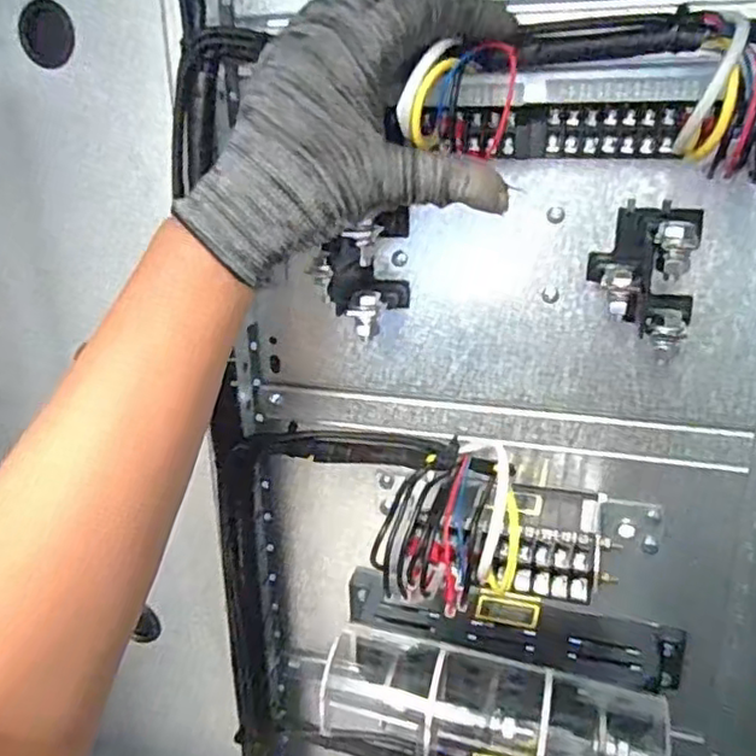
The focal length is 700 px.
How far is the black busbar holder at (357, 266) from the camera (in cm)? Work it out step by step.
Edge pixels: (367, 221), (367, 340)
Physical size ≈ 6.2 cm
Size in the image = 340 − 221 = 119 px
Distance from the camera = focal length × physical size ÷ size in the image = 700 × 6.2 ÷ 119 = 36.5 cm
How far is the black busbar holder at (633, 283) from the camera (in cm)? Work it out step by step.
Edge pixels: (667, 201), (667, 352)
Physical size ≈ 7.1 cm
Size in the image = 352 − 201 = 151 px
Distance from the camera = focal length × physical size ÷ size in the image = 700 × 7.1 ÷ 151 = 32.9 cm
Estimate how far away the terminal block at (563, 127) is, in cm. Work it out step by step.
Edge pixels: (444, 130), (680, 130)
Physical size ≈ 11.0 cm
Size in the image = 680 − 444 = 236 px
Distance from the camera = focal length × physical size ÷ size in the image = 700 × 11.0 ÷ 236 = 32.6 cm
